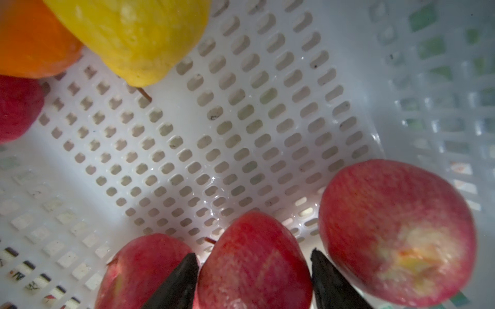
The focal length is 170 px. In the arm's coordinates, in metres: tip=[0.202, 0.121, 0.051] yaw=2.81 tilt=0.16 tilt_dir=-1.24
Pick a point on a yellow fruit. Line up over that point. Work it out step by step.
Yellow fruit: pixel (134, 34)
Spot straight below the gripper: (254, 218)
Offset right in the image: about -0.035 m
Offset up in the image: about 0.095 m
Image right, in the arm's axes = (cos(yaw), sin(yaw)) = (cos(2.81), sin(2.81)) = (-0.946, 0.326)
Image up, in the arm's axes = (-sin(yaw), cos(yaw)) = (-0.326, -0.946)
Move = offset right * image right + offset up * image up = -0.035 * (-0.946, 0.326) + 0.095 * (-0.326, -0.946) = (0.002, -0.101) m
Target = tip + move = (0.202, 0.121) + (0.002, -0.101) = (0.204, 0.020) m
Length of the move = sqrt(0.002^2 + (-0.101)^2) = 0.101 m
Lined up to begin with (within 0.02 m)? 0.101 >= 0.02, so no
